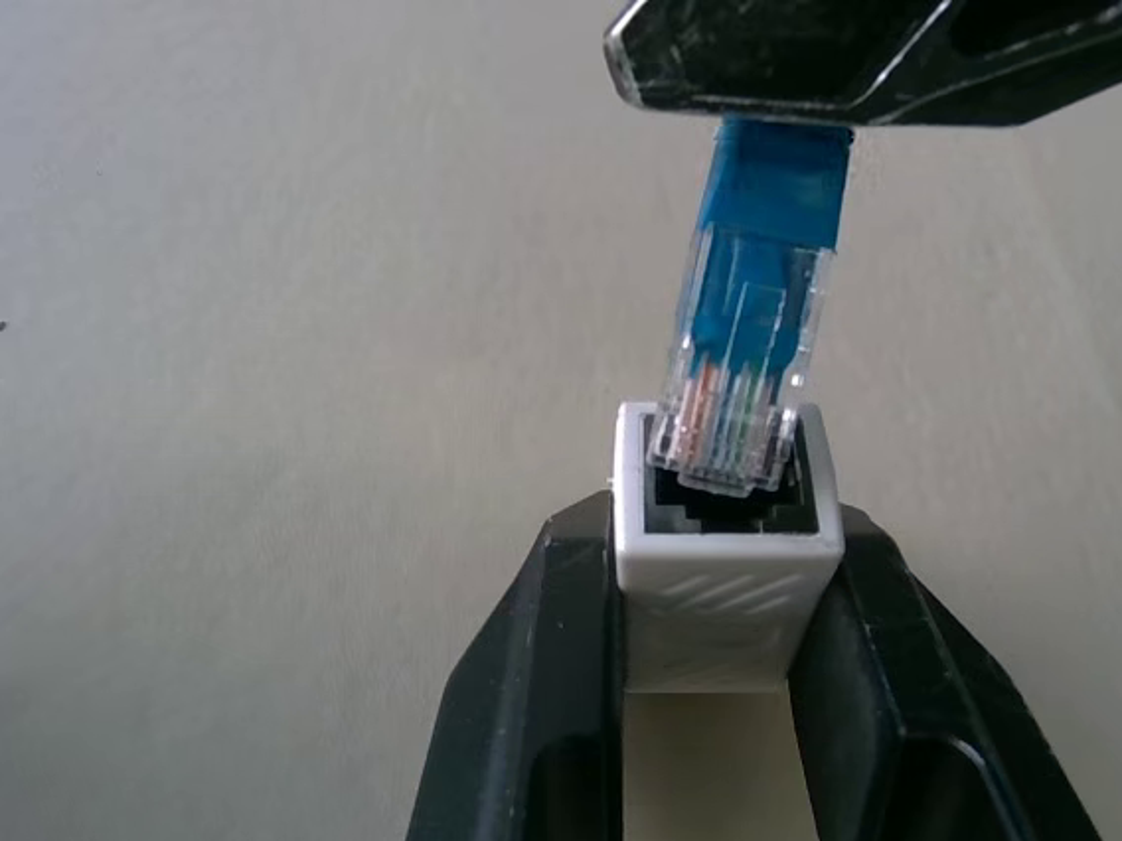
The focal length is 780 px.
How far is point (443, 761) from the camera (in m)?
0.062
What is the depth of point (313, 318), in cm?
12.3
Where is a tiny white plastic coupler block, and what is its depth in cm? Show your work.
Pixel: (718, 603)
Endpoints: (615, 547), (842, 547)
Apparent size = 842 - 615 = 227 px
True size ≈ 2.1 cm
Depth = focal length * true size / apparent size = 780 * 2.1 / 227 = 7.2 cm
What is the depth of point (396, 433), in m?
0.115
